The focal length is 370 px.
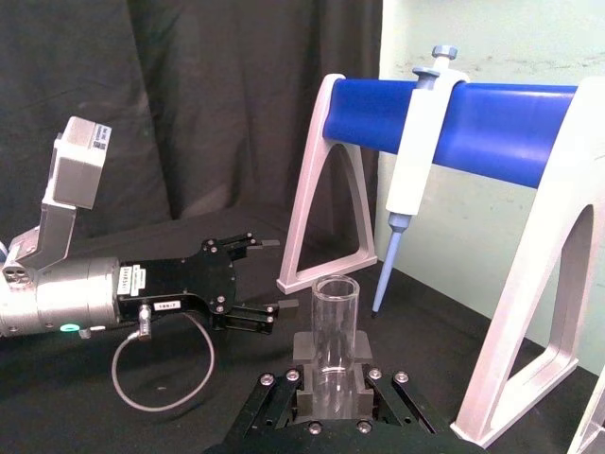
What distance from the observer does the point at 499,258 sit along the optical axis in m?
0.740

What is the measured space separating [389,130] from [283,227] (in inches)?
14.93

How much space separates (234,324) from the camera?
321mm

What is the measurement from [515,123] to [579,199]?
6.7cm

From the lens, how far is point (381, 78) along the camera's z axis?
2.758 ft

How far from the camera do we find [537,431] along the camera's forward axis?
316 mm

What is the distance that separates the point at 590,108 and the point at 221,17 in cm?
61.6

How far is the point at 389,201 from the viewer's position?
32.1cm

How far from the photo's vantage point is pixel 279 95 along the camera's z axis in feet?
2.455

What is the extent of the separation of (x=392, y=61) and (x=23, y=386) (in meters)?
0.829

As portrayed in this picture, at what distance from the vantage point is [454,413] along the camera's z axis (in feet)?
1.117

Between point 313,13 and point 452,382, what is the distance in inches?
26.83

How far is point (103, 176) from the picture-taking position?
2.096 ft

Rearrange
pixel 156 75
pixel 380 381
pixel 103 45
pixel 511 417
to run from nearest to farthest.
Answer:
1. pixel 380 381
2. pixel 511 417
3. pixel 103 45
4. pixel 156 75

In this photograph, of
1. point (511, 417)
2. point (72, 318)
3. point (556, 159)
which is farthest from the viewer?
point (511, 417)

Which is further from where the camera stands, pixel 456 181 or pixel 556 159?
pixel 456 181

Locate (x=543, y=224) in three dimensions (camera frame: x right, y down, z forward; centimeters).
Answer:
(15.8, -0.2, 24.1)

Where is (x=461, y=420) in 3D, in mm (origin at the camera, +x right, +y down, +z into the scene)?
(129, 156, 298)

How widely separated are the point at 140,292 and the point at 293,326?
0.657 feet

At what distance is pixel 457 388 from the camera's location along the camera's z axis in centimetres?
36.5

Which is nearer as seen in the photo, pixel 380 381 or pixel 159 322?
pixel 380 381

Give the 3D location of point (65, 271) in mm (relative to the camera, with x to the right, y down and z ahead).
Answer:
(-183, 34, 286)

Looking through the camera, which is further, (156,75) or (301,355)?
(156,75)
